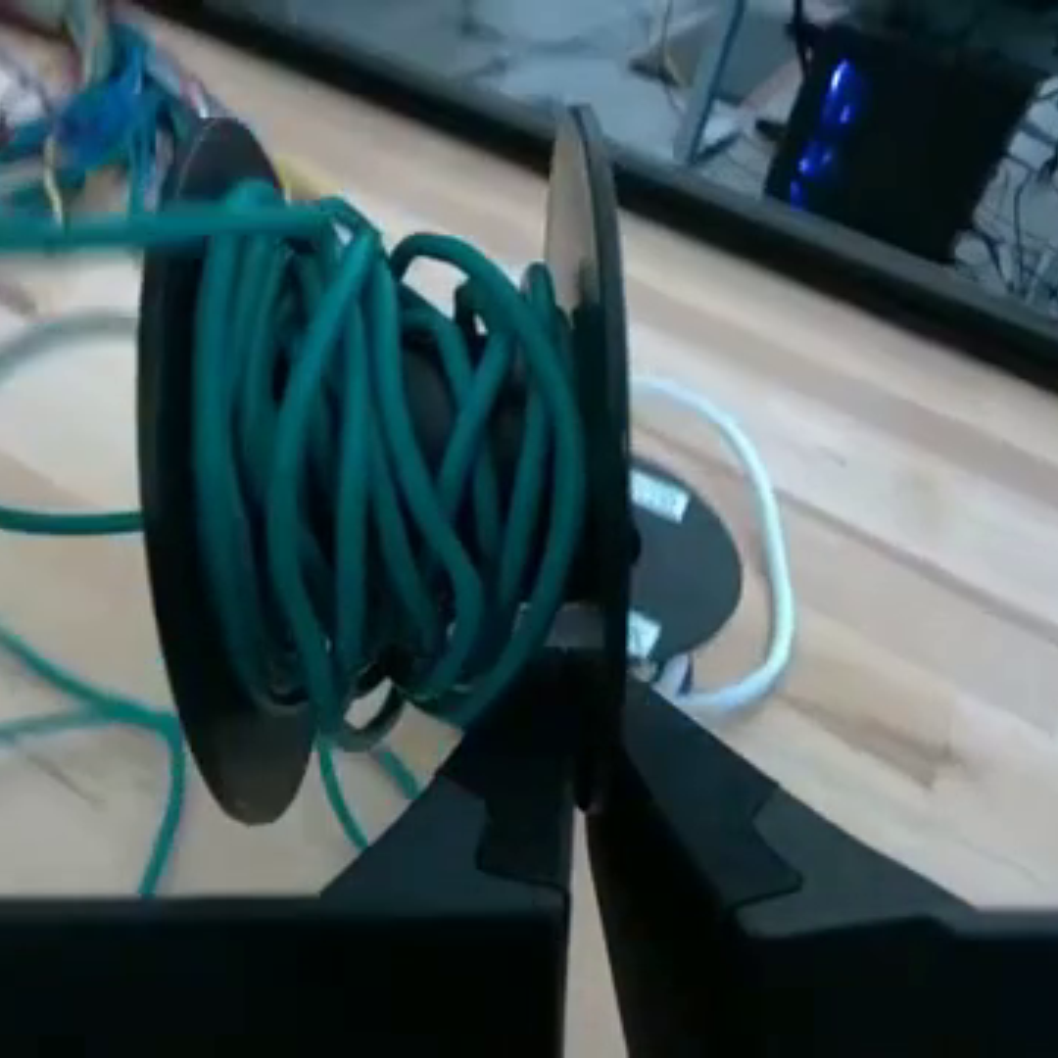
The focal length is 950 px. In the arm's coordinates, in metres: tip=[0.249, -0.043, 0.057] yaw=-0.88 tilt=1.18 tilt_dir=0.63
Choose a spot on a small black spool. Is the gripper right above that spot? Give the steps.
Small black spool: pixel (254, 733)
Where the gripper would land: (581, 696)
Offset right in the picture ≈ -0.036 m
Offset up in the picture ≈ -0.005 m
Picture right, in the arm's axes = (cos(yaw), sin(yaw)) = (cos(-0.88), sin(-0.88)) = (0.637, -0.771)
Picture up, in the arm's axes = (-sin(yaw), cos(yaw)) = (0.771, 0.637)
Move = offset right × picture right + offset up × picture up = -0.036 × (0.637, -0.771) + (-0.005) × (0.771, 0.637) = (-0.027, 0.025) m
Target = tip + move = (0.249, -0.043) + (-0.027, 0.025) = (0.222, -0.018) m
Distance to move = √((-0.027)² + 0.025²) = 0.037 m
Lined up (within 0.02 m)? 0.037 ≥ 0.02, so no
